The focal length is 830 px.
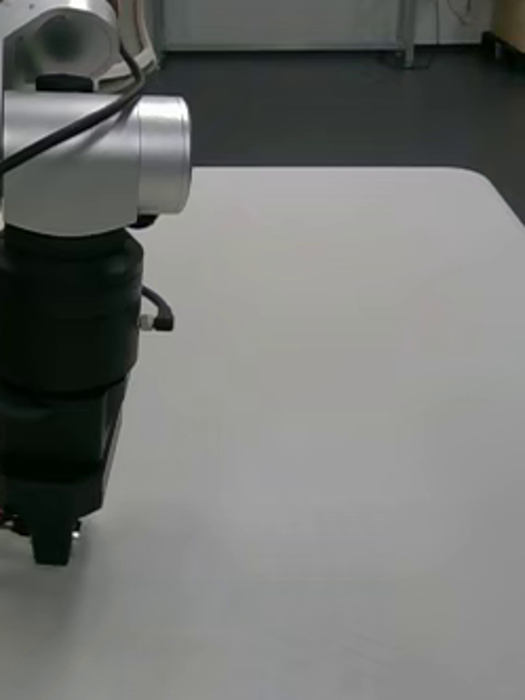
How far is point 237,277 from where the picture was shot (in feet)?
2.90

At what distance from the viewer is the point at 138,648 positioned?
480mm

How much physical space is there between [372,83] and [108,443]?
4.53 m

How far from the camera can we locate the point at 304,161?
3.54m

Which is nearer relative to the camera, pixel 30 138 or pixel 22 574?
pixel 30 138

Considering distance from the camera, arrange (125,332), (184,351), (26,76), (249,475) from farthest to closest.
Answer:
1. (184,351)
2. (249,475)
3. (125,332)
4. (26,76)

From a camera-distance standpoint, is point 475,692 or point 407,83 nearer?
point 475,692

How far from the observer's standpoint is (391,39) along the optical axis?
5.17 metres

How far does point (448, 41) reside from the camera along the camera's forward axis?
17.024 feet

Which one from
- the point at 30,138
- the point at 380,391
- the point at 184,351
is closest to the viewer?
the point at 30,138

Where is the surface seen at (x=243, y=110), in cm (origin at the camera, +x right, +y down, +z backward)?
(-9.7, -125.3, -421.9)

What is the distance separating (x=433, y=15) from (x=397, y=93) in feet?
3.22

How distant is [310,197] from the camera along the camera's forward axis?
1.09m

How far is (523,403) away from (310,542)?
24.1cm

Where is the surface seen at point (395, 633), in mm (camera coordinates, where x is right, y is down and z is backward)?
(73, 156, -495)

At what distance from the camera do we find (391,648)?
486 millimetres

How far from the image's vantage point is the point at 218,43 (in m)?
5.18

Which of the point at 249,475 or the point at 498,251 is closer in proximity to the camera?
the point at 249,475

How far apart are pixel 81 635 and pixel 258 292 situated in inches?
17.34

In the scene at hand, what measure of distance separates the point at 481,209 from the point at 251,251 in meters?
0.32

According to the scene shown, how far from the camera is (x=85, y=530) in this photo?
1.827ft

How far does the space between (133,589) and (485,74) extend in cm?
487.3

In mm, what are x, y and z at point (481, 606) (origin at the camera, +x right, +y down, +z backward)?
(126, 146, -513)
